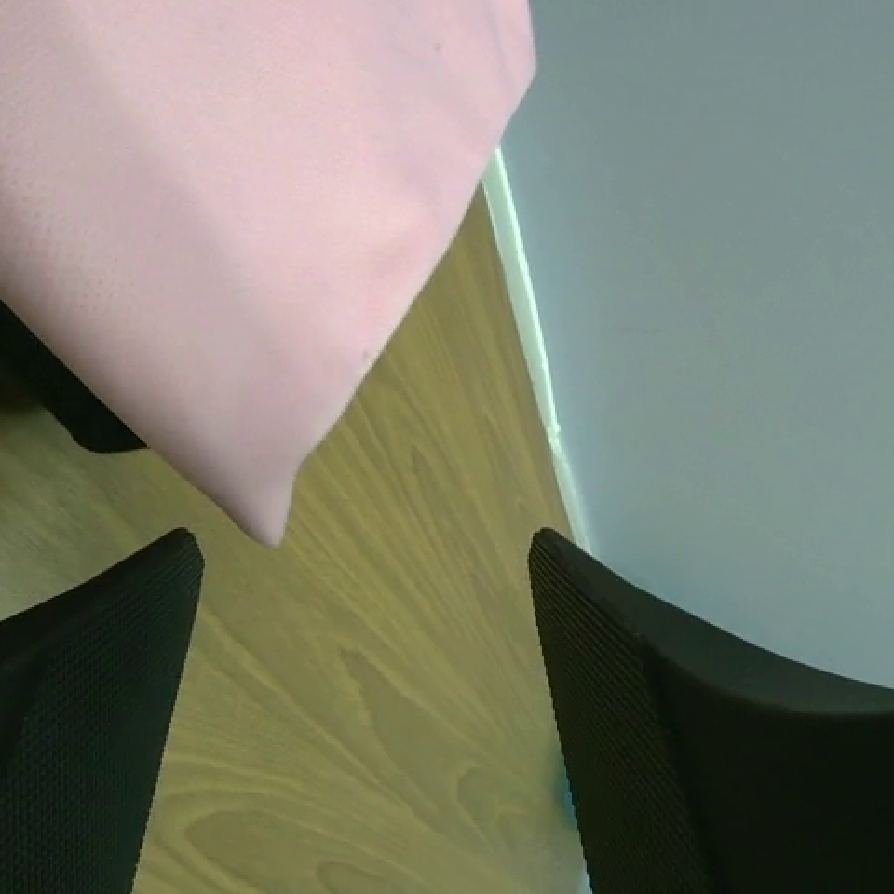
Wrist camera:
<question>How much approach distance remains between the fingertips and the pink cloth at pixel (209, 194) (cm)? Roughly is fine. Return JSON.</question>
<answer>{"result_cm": 3}</answer>
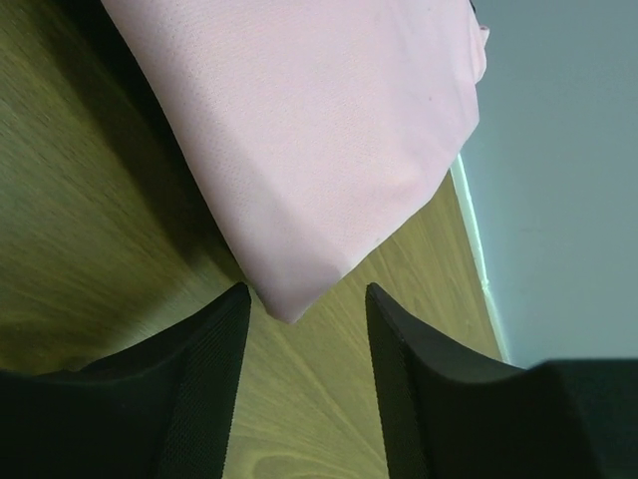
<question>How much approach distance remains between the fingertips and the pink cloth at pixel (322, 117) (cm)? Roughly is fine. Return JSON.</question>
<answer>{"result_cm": 4}</answer>
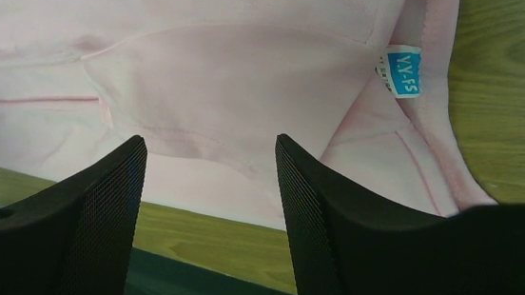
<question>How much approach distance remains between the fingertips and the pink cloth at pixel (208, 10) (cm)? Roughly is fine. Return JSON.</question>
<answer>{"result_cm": 9}</answer>
